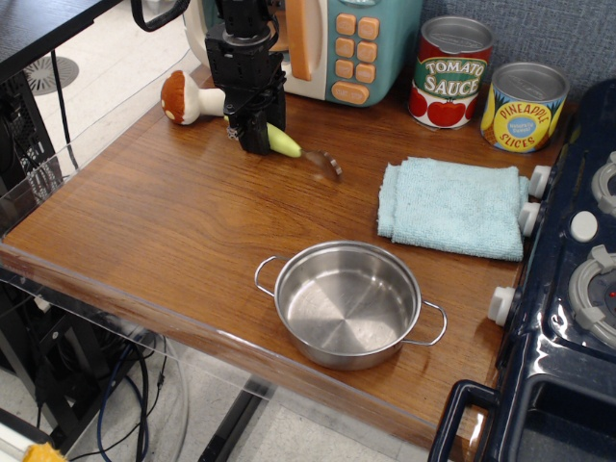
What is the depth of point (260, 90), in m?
0.51
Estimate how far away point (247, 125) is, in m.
0.52
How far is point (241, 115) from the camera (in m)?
0.51
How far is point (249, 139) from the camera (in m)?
0.54
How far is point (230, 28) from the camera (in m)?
0.48
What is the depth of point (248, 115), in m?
0.51
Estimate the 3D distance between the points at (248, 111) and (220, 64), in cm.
4.6
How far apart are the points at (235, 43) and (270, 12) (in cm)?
3.8
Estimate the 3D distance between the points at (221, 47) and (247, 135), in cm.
8.3
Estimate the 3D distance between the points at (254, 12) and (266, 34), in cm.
2.6
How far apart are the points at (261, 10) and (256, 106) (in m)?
0.09
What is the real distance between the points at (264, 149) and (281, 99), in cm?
5.1
